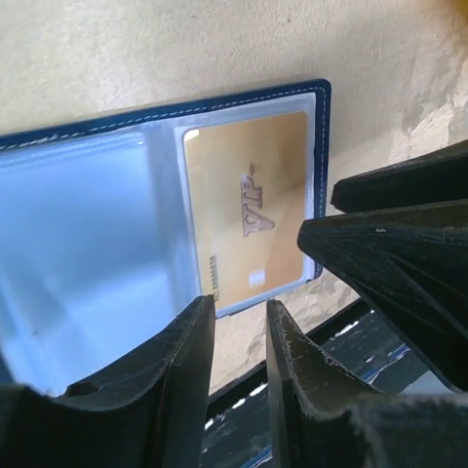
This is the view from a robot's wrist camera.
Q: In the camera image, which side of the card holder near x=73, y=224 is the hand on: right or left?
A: Right
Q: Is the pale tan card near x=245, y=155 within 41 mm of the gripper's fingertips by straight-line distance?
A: No
